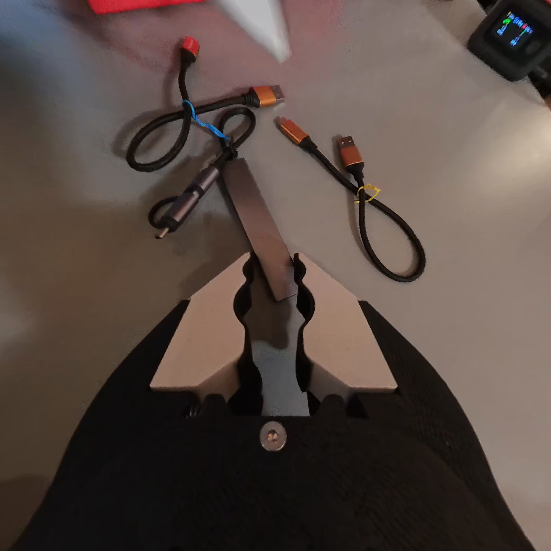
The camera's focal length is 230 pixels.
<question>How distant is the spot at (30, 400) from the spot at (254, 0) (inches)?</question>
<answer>It comes to 7.8 inches.</answer>
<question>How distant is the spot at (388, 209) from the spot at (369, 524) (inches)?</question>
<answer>It comes to 7.3 inches.</answer>
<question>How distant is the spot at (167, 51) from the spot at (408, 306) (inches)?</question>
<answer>It comes to 11.0 inches.</answer>
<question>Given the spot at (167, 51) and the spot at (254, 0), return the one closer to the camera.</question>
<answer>The closer one is the spot at (254, 0).</answer>
